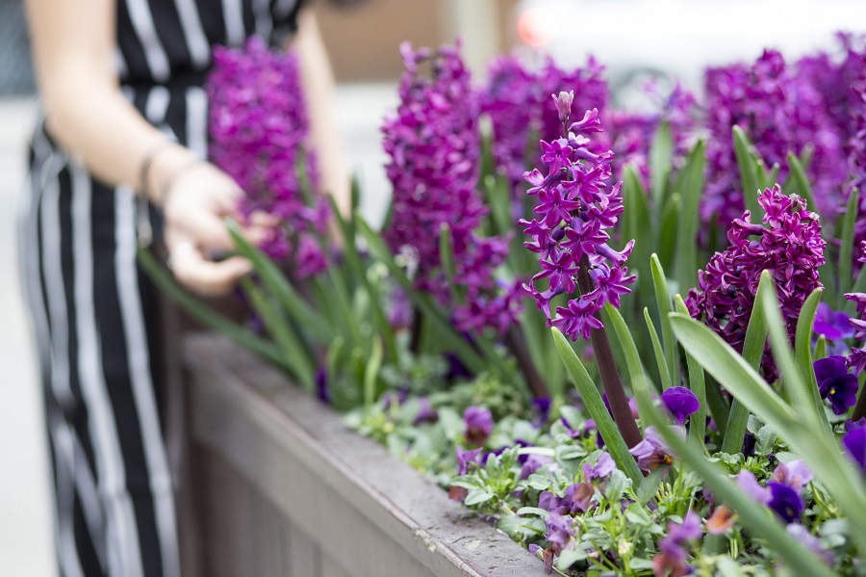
Looking at the picture, what's the actual width of the green stem at pixel 610,372 (m)? Round it. Tell me briefly. Answer: Roughly 0.01 m.
How long is the purple flower cluster at pixel 443,188 in reality (m)? Round it. Tell me briefly. Answer: 0.24 m, roughly.
open gripper how much for the hyacinth flower spike at pixel 581,246 (m)? Round it. Tell me briefly. Answer: roughly 0.07 m
The purple flower cluster at pixel 443,188 less wide than 0.09 m? (Y/N) Answer: Y
